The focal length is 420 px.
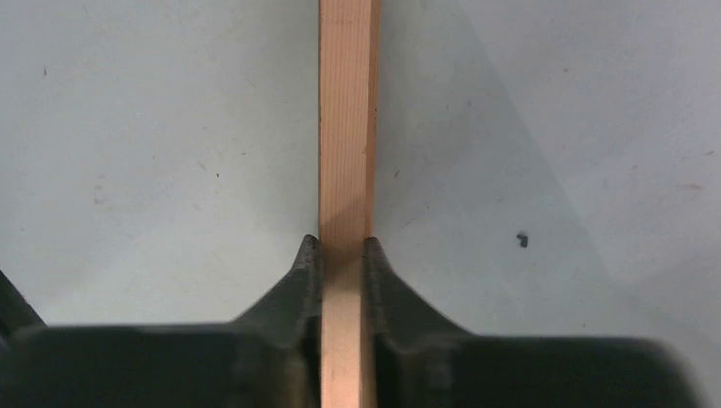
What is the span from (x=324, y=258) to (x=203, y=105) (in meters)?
0.068

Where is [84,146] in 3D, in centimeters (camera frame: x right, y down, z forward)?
(-9.4, -1.9, 13.8)

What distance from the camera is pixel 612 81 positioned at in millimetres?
155

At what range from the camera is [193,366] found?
0.103 ft

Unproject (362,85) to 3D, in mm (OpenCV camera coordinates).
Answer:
(1, -36, 125)

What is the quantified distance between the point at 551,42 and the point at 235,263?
0.140 metres

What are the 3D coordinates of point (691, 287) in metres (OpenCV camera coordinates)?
(0.144, 0.036, 0.185)

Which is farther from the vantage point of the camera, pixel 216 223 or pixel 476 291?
pixel 476 291

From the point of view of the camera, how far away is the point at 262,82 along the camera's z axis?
14.0cm

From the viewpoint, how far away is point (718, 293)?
0.615 ft

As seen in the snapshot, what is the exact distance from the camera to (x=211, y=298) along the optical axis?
15.8 centimetres

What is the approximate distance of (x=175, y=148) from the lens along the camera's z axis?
14.2cm

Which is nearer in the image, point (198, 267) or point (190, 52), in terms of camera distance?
point (190, 52)

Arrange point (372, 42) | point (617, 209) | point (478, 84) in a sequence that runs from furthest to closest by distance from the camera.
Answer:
1. point (617, 209)
2. point (478, 84)
3. point (372, 42)

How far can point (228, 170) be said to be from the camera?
0.146 meters

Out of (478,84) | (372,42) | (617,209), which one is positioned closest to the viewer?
(372,42)

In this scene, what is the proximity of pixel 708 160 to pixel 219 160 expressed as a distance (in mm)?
190

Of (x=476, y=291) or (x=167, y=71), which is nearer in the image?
(x=167, y=71)

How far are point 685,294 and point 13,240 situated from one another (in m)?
0.270

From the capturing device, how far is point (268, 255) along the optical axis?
0.157 metres

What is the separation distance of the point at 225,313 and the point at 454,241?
0.307ft

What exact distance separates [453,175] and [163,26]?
0.112 meters

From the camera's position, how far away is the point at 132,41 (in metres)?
0.131
